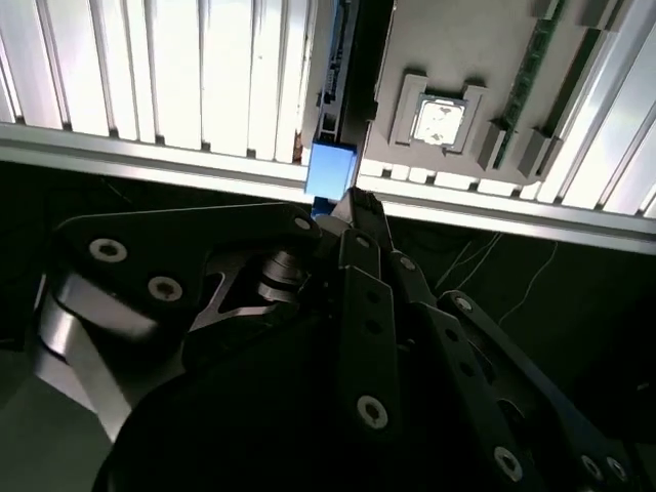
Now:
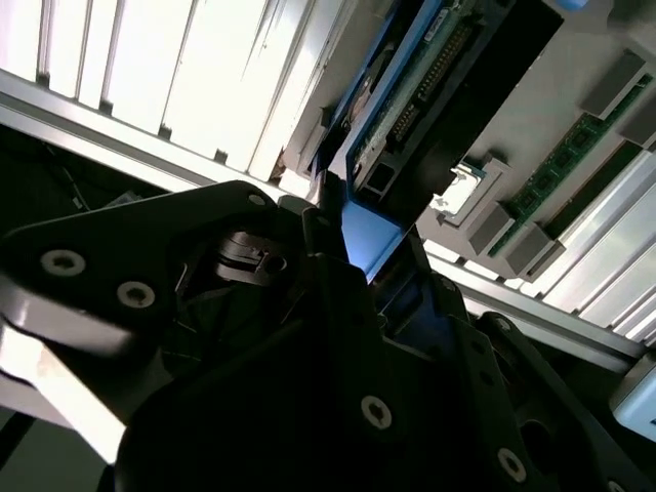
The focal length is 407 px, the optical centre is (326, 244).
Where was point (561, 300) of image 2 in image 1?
[581, 197]
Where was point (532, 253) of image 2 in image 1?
[534, 155]
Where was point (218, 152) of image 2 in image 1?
[249, 150]
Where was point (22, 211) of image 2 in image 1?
hidden
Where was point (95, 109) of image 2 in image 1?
[153, 143]
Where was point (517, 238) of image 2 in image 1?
[513, 146]
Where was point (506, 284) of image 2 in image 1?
[522, 196]
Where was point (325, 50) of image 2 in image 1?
[306, 45]
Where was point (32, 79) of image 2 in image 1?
[106, 134]
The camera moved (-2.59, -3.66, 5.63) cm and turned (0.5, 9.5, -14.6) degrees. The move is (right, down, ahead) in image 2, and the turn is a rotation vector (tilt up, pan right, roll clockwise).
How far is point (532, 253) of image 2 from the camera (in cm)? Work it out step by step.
In image 1: (534, 155)
Lens distortion: small
With the camera's turn undone = (534, 155) rotated by (-0.5, -9.5, 14.6) degrees = (469, 208)
Disparity in x = 469 - 532 = -63 px
Pixels from centre = 469 - 326 = 143 px
Depth = (focal length * move right - pixels from centre * move ahead) / disparity = (407 * (-2.59) - 143 * 5.63) / (-63) = (-1054.13 - 805.09) / (-63) = -1859.22 / (-63) = 29.5 cm
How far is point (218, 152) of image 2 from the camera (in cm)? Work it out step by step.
In image 1: (249, 150)
Lens distortion: small
With the camera's turn undone = (249, 150) rotated by (-0.5, -9.5, 14.6) degrees = (205, 124)
Disparity in y = 124 - 152 = -28 px
Pixels from centre = 124 - 244 = -120 px
Depth = (focal length * move down - pixels from centre * move ahead) / disparity = (407 * (-3.66) - (-120) * 5.63) / (-28) = (-1489.62 - (-675.6)) / (-28) = -814.02 / (-28) = 29.1 cm
